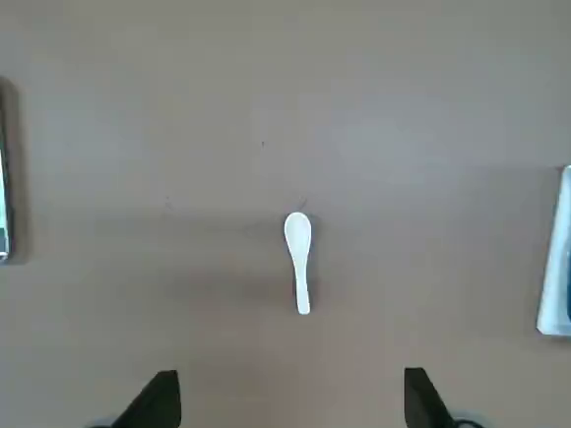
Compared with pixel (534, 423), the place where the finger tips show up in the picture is higher.
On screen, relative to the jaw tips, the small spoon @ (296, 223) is higher.
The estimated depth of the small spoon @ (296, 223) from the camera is 51.3 cm.
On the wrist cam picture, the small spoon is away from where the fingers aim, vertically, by 3.2 cm up.
